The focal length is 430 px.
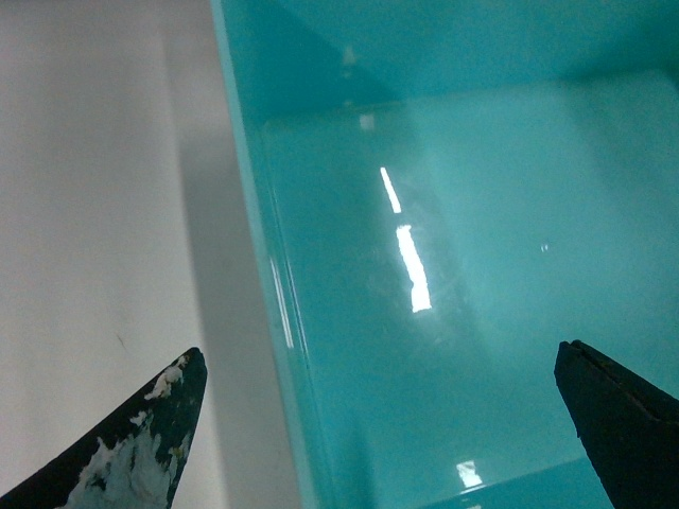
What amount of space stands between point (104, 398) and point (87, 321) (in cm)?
3.8

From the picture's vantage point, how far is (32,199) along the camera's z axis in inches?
8.81

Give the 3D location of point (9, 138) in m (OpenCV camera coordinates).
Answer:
(-0.186, -0.069, 0.233)

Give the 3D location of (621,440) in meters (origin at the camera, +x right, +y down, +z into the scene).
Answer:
(0.052, 0.034, 0.081)

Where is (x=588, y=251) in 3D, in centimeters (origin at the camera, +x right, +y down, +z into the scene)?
(13.8, -0.7, 24.7)

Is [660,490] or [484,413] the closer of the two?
[660,490]

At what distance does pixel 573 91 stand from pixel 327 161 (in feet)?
0.572

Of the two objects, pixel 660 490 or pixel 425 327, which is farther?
pixel 425 327

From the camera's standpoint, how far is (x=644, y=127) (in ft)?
0.924

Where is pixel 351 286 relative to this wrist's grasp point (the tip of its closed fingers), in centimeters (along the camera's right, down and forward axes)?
(-0.8, -1.0, 12.4)

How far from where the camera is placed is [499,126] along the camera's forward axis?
10.45 inches

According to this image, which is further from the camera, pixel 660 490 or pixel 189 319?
pixel 189 319

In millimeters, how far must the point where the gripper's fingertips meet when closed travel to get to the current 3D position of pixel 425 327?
125

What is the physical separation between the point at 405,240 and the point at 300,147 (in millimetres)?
80

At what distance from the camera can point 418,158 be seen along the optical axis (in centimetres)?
25.2

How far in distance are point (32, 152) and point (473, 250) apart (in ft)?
0.814

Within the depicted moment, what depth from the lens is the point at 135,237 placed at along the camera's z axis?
0.730 feet

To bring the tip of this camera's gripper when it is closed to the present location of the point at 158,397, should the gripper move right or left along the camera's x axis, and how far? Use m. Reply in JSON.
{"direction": "left", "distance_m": 0.044}

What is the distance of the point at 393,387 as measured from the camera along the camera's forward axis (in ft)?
0.675

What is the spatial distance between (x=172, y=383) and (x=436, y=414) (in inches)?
6.06

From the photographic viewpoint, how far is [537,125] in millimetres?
270

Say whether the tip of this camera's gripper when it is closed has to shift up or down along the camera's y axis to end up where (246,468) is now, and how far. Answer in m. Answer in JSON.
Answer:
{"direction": "down", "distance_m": 0.070}

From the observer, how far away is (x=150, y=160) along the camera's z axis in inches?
9.33

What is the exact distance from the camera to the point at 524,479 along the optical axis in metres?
0.198

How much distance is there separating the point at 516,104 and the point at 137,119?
230 mm
